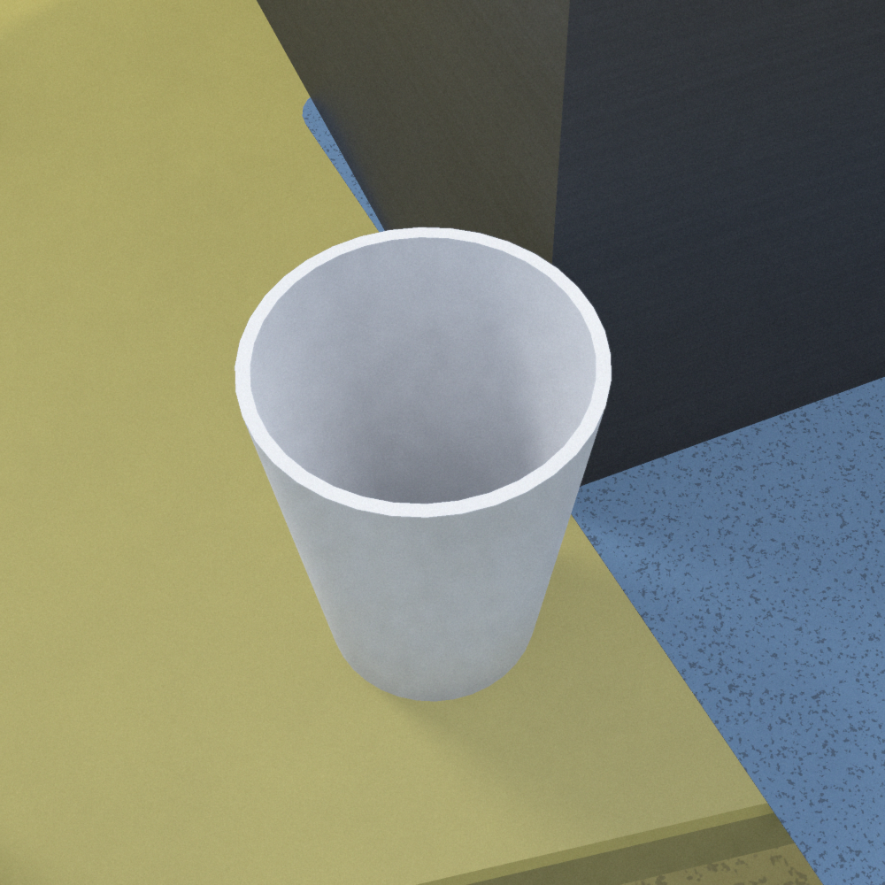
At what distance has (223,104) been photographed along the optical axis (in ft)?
1.60

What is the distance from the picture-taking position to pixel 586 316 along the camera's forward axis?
0.29 meters

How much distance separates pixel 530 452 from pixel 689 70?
99 millimetres

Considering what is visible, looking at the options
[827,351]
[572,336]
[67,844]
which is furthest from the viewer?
[827,351]

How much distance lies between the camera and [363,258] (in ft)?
1.02

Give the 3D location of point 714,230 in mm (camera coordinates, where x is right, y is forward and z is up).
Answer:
(63, 326, 49)

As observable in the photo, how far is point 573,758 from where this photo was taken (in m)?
0.34

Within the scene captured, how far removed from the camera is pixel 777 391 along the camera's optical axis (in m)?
0.39

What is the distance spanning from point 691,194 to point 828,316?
0.08 metres

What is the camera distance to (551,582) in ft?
1.22

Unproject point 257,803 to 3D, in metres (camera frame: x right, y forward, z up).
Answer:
(-0.044, 0.336, -0.086)

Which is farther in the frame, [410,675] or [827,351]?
[827,351]

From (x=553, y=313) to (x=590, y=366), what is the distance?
0.063ft

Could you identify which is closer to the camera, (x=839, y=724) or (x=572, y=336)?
(x=572, y=336)

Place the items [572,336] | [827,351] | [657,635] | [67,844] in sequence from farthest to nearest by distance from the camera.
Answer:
1. [827,351]
2. [657,635]
3. [67,844]
4. [572,336]

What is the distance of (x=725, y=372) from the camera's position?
374mm

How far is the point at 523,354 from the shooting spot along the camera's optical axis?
0.32 m

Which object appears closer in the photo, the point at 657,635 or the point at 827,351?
the point at 657,635

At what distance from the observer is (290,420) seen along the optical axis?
31.7cm

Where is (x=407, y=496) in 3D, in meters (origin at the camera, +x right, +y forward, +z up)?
(-0.009, 0.369, -0.014)

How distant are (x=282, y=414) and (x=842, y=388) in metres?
0.18

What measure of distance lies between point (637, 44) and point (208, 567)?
0.594ft

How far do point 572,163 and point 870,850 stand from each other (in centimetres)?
17.2
